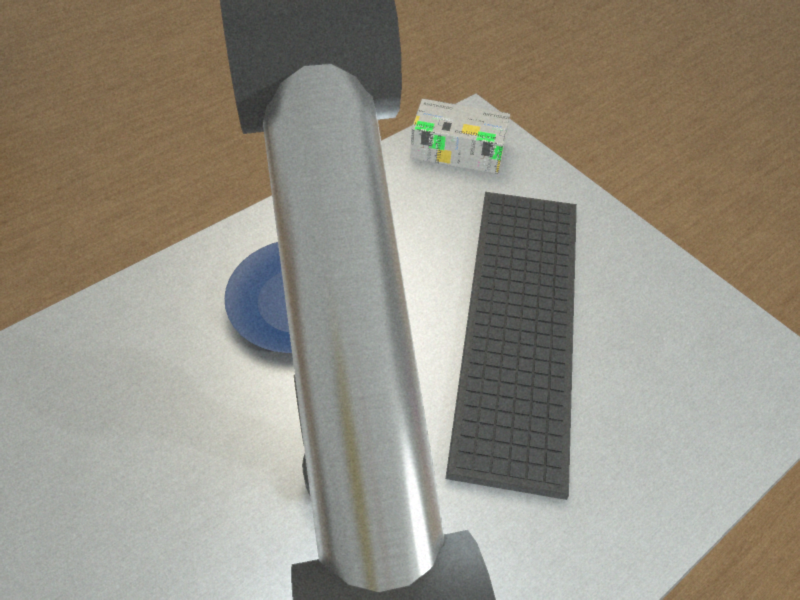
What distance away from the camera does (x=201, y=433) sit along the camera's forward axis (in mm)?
786

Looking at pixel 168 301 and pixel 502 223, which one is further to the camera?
pixel 502 223

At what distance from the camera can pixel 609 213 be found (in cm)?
100.8

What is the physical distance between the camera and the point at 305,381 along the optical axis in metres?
0.271

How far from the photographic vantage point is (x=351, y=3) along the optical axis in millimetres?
286

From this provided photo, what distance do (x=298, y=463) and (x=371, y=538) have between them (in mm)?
535

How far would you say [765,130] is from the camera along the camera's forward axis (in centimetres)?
230.6

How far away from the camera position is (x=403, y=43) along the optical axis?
254.3 centimetres

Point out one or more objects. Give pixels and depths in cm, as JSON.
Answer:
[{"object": "box", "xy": [459, 136], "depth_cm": 101.2}]

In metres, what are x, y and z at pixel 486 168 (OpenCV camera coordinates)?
(0.128, -0.194, 1.046)

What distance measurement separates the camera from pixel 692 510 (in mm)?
749

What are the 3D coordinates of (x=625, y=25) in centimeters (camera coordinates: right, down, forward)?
(84.4, -102.8, 265.2)

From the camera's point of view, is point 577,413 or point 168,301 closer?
point 577,413

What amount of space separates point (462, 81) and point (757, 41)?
1.141 m

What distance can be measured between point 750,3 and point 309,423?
3110mm

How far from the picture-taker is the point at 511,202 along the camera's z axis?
992 mm

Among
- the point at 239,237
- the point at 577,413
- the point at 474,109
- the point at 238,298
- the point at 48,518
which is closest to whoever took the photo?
the point at 48,518

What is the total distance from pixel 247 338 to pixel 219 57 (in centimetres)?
190.3
